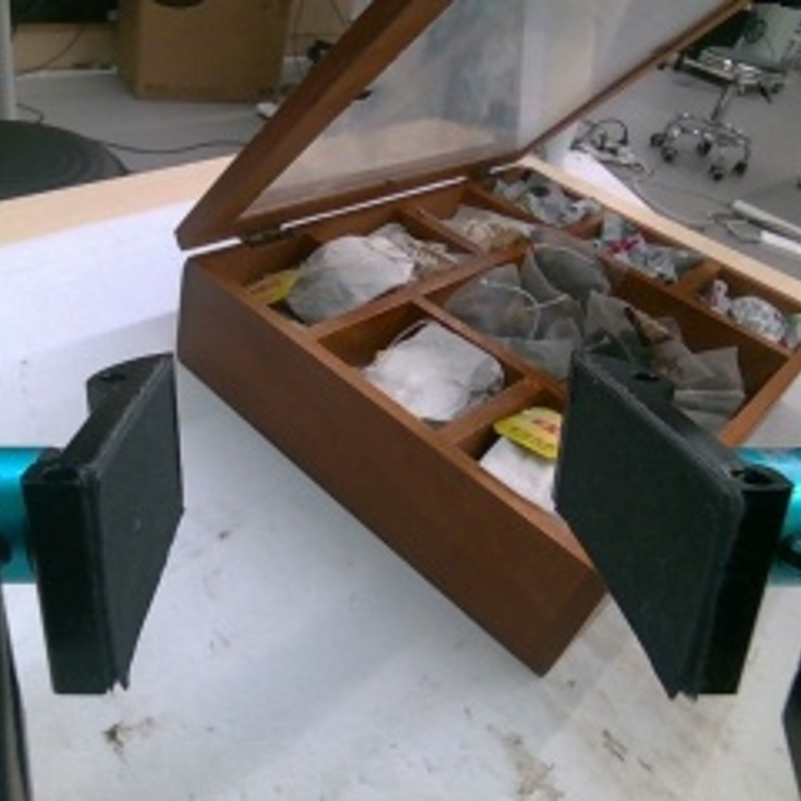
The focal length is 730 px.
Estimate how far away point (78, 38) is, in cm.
246.3
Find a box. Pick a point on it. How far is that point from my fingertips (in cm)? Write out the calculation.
Where the fingertips would meet: at (372, 413), depth ≈ 11.2 cm
Box: at (201, 48), depth ≈ 239.2 cm
Forward = object depth - fingertip depth = 239.2 - 11.2 = 228.0 cm
Right of the fingertips ≈ -36.0 cm
Down from the fingertips ≈ -116.9 cm
Distance = √(forward² + right² + down²) = √(228.0² + (-36.0)² + (-116.9)²) = 258.7 cm
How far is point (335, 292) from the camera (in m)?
0.295
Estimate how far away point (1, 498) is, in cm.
8.0
